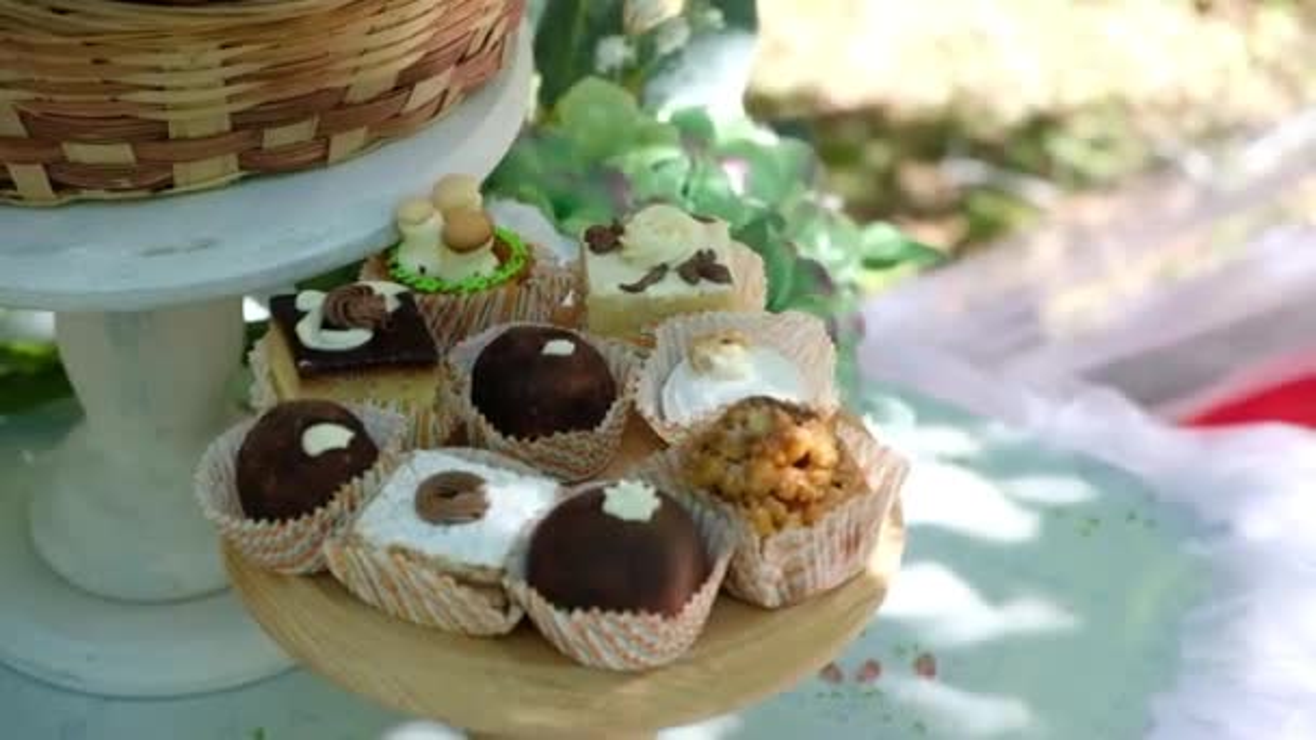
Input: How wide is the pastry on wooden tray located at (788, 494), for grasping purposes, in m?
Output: 0.048m
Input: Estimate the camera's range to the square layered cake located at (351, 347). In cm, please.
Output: 83.8cm
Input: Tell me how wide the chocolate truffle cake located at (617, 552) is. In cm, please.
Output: 4.1cm
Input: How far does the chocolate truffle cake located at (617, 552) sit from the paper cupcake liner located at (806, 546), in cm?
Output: 4.7cm
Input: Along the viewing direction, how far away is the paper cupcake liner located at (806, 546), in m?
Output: 0.759m
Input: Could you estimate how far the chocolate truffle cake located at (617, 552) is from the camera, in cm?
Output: 74.1cm
